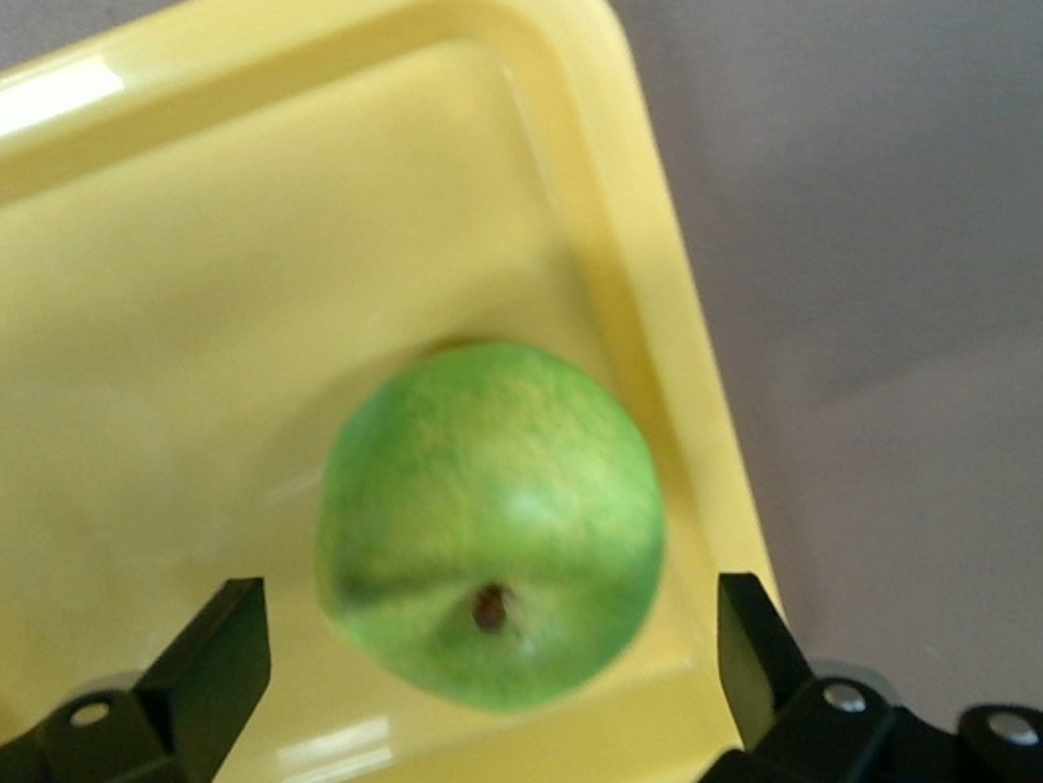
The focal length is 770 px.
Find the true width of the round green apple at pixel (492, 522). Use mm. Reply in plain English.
The round green apple at pixel (492, 522) is roughly 79 millimetres across.
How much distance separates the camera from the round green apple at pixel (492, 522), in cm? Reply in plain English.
The z-distance from the camera to the round green apple at pixel (492, 522) is 15.1 centimetres.
